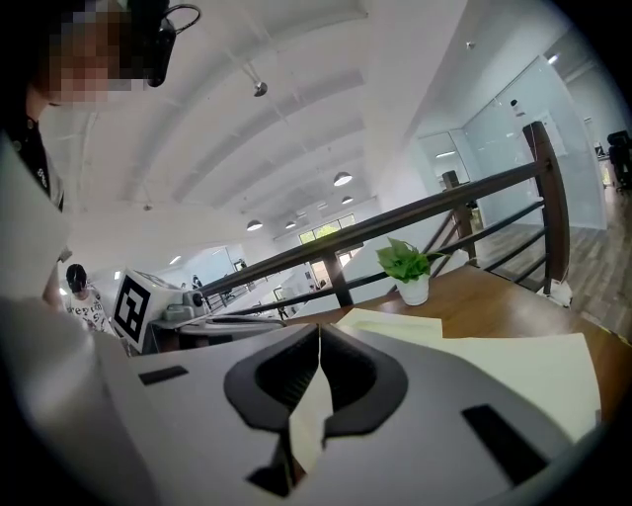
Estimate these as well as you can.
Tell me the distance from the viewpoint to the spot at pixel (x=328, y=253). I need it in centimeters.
60.4
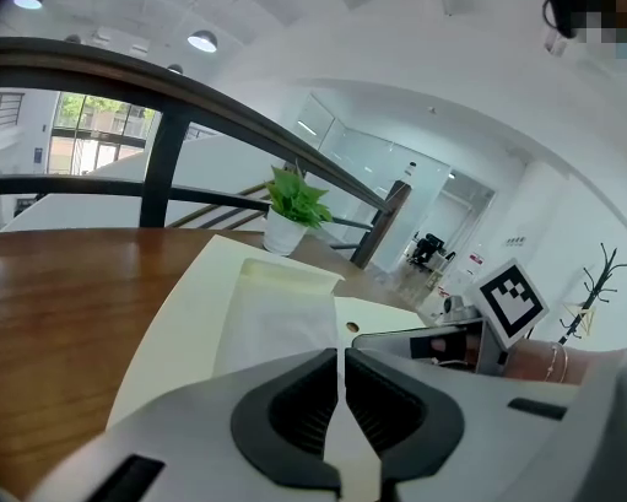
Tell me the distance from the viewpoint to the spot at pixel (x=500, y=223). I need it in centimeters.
201.7
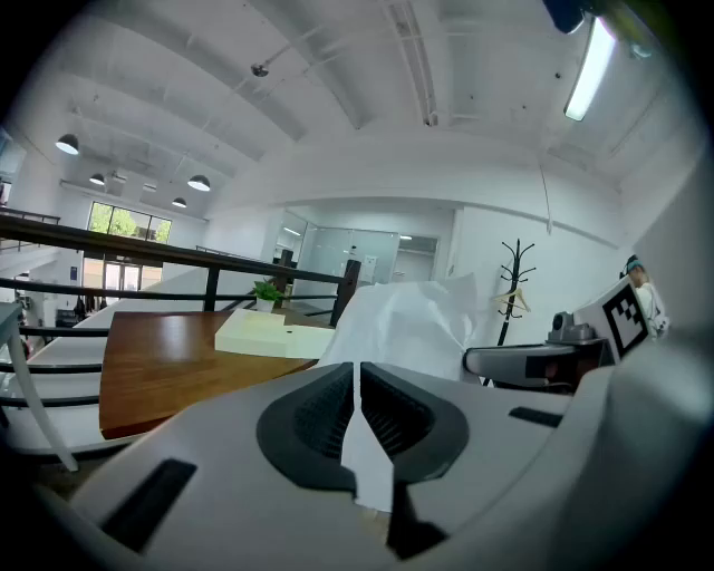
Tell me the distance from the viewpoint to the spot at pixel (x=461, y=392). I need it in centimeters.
6.1
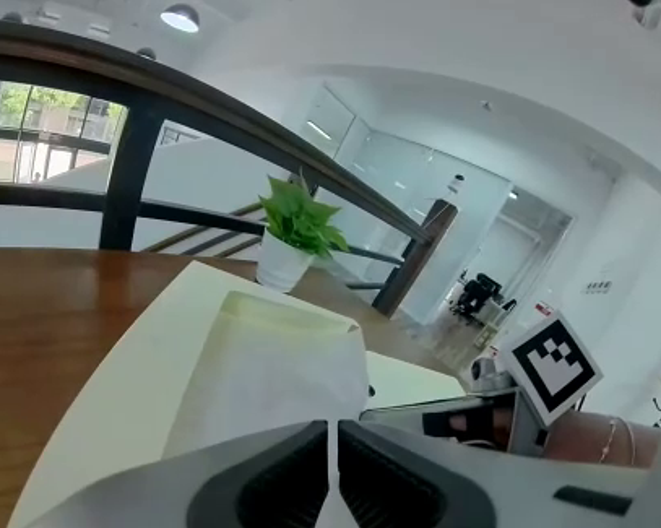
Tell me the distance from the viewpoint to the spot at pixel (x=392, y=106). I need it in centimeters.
360.6
